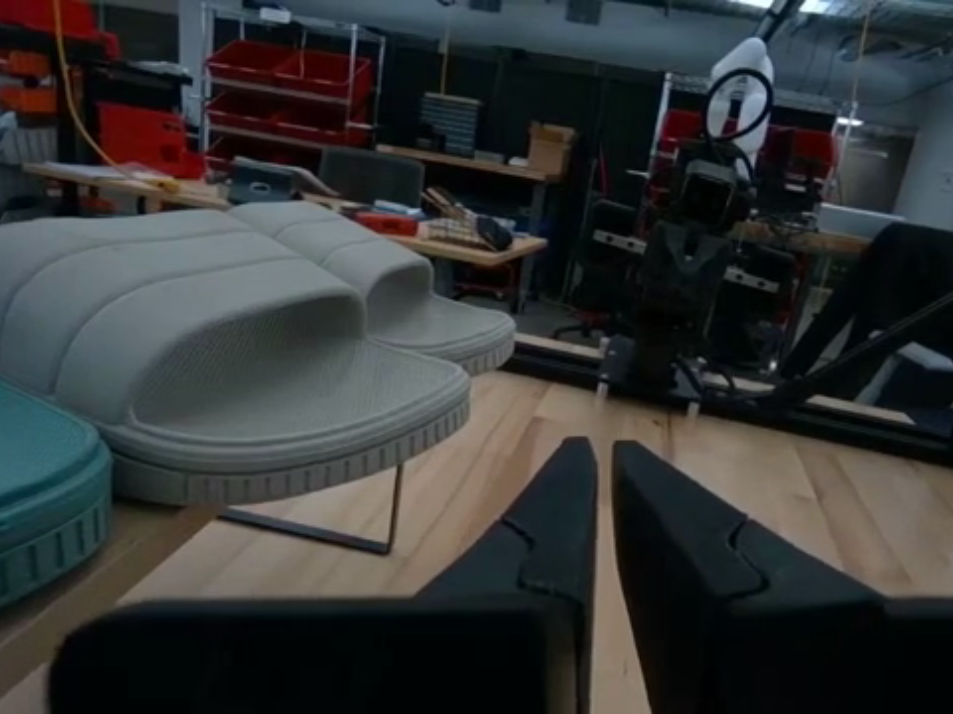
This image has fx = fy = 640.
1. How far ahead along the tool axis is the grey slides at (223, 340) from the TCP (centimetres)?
7.9 centimetres more.
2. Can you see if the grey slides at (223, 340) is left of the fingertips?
yes
